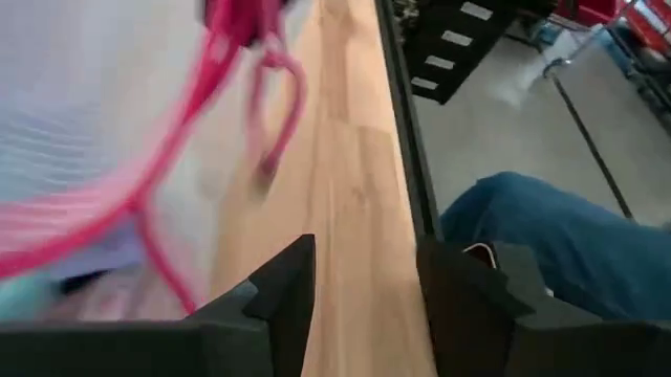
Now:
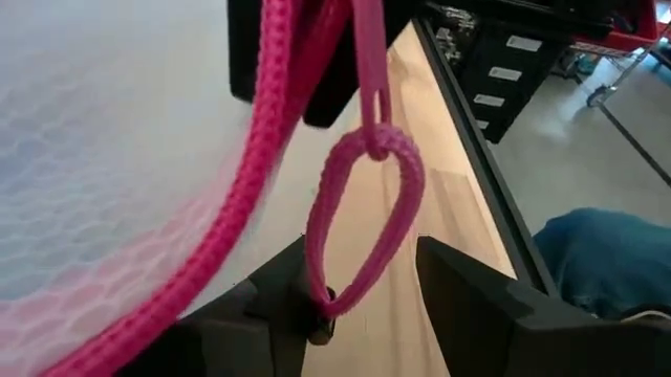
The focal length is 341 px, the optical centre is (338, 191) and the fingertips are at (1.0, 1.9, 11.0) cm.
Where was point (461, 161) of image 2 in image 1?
[388, 120]
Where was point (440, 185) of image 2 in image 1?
[365, 139]
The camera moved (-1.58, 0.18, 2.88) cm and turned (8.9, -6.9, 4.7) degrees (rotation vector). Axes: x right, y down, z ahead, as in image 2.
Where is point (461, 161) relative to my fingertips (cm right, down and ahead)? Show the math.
In image 1: (388, 120)
Lens distortion: small
Corrected for the turn = (388, 120) rotated by (-8.9, 6.9, -4.7) degrees = (426, 167)
Shift in x = 426 - 461 = -35 px
Pixels from centre = 426 - 338 = 88 px
Depth = (focal length × move right - pixels from centre × move ahead) / shift = (341 × (-1.58) - 88 × 2.88) / (-35) = (-538.78 - 253.44) / (-35) = -792.22 / (-35) = 22.6 cm
Right of the camera = (x - centre x) × depth / focal length = (461 - 338) × 22.6 / 341 = 8.2 cm
Down from the camera = (y - centre y) × depth / focal length = (161 - 191) × 22.6 / 341 = -2.0 cm
From the fingertips = (right, down, depth) - fingertips = (8.2, -2.0, 22.6) - (1.0, 1.9, 11.0) = (7.2, -3.9, 11.6) cm
Is that point where the fingertips would close? no
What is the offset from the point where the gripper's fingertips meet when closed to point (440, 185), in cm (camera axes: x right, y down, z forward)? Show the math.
In image 1: (365, 139)
Lens distortion: small
Corrected for the turn = (365, 139) rotated by (-8.9, 6.9, -4.7) degrees = (404, 188)
Shift in x = 404 - 440 = -36 px
Pixels from centre = 404 - 338 = 66 px
Depth = (focal length × move right - pixels from centre × move ahead) / shift = (341 × (-1.58) - 66 × 2.88) / (-36) = (-538.78 - 190.08) / (-36) = -728.86 / (-36) = 20.2 cm
Right of the camera = (x - centre x) × depth / focal length = (440 - 338) × 20.2 / 341 = 6.0 cm
Down from the camera = (y - centre y) × depth / focal length = (185 - 191) × 20.2 / 341 = -0.4 cm
From the fingertips = (right, down, depth) - fingertips = (6.0, -0.4, 20.2) - (1.0, 1.9, 11.0) = (5.0, -2.3, 9.2) cm
Is that point where the fingertips would close? no
